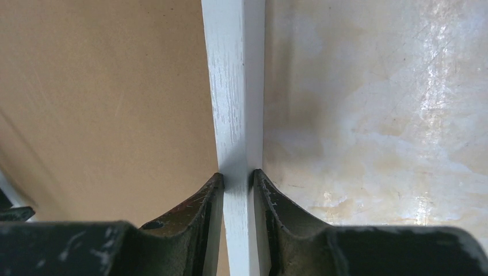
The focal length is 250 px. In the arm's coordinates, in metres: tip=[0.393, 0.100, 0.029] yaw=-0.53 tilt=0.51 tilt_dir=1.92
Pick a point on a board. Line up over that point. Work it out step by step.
Board: pixel (103, 103)
Where the gripper would land: (237, 173)
Offset right in the image ≈ -0.117 m
Offset up in the image ≈ 0.020 m
Image right, in the arm's axes = (cos(yaw), sin(yaw)) = (cos(-0.53), sin(-0.53)) = (0.863, -0.506)
Image up, in the arm's axes = (-sin(yaw), cos(yaw)) = (0.506, 0.863)
Move = offset right × image right + offset up × image up = -0.117 × (0.863, -0.506) + 0.020 × (0.506, 0.863) = (-0.091, 0.076) m
Goal = tip + move = (0.393, 0.100) + (-0.091, 0.076) = (0.302, 0.176) m
Distance to move = √((-0.091)² + 0.076²) = 0.119 m
Already lined up (within 0.02 m)? 0.119 ≥ 0.02, so no
